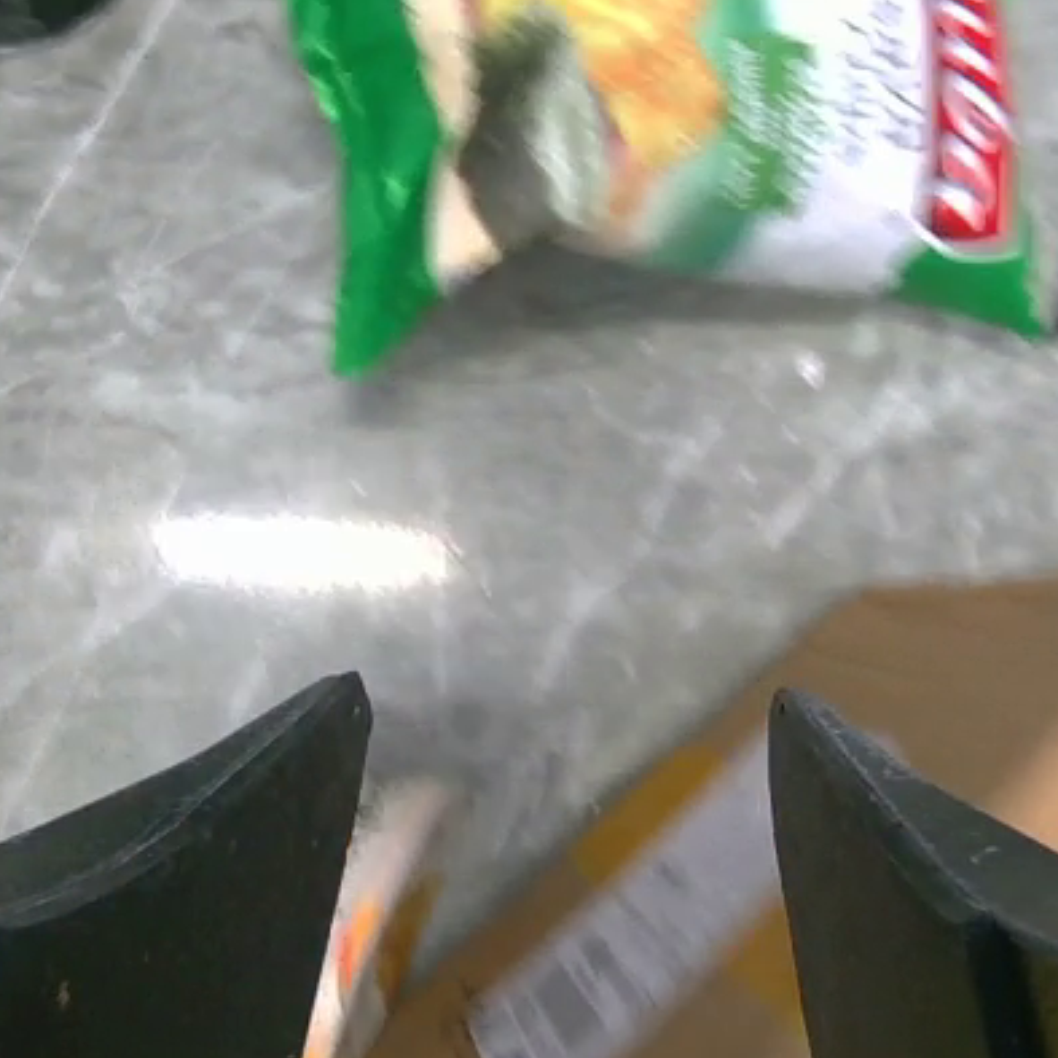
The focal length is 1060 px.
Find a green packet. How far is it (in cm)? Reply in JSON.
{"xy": [755, 106], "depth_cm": 29.3}
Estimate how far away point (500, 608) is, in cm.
37.4
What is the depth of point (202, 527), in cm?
35.3
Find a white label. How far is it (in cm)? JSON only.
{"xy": [629, 951], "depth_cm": 26.8}
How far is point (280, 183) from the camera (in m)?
0.36
